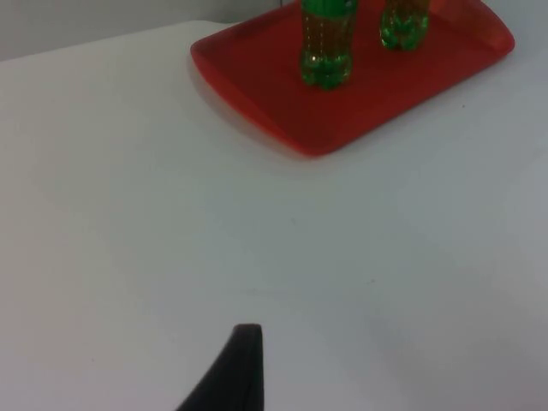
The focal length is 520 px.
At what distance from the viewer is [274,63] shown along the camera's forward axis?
2.191 ft

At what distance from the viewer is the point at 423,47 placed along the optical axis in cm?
68.9

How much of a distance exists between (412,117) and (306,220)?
0.197m

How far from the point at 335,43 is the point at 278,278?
28.5 cm

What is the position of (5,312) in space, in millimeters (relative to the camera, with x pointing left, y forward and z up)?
(228, 445, -83)

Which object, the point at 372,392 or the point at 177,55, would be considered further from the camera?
the point at 177,55

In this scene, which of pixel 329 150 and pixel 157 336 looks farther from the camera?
pixel 329 150

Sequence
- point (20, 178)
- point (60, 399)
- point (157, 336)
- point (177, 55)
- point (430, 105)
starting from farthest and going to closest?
point (177, 55), point (430, 105), point (20, 178), point (157, 336), point (60, 399)

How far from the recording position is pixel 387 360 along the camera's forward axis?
0.418m

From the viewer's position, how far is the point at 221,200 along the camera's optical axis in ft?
1.725

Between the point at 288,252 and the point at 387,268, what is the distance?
0.298 feet

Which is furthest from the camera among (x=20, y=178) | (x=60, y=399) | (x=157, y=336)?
(x=20, y=178)

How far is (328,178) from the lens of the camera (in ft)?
1.789

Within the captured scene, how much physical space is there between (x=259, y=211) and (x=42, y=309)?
0.211m

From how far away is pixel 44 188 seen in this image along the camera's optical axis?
53.7 centimetres

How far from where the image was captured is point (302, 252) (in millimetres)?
485

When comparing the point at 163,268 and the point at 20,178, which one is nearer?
the point at 163,268

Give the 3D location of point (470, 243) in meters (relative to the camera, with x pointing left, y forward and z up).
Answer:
(-0.179, 0.491, -0.027)

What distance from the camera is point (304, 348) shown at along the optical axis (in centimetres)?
42.5

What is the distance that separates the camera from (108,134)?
591 millimetres

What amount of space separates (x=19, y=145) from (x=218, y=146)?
21.7 centimetres

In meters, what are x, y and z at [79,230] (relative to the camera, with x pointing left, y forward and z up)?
(0.188, 0.502, -0.015)

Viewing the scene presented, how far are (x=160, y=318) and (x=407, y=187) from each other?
274mm
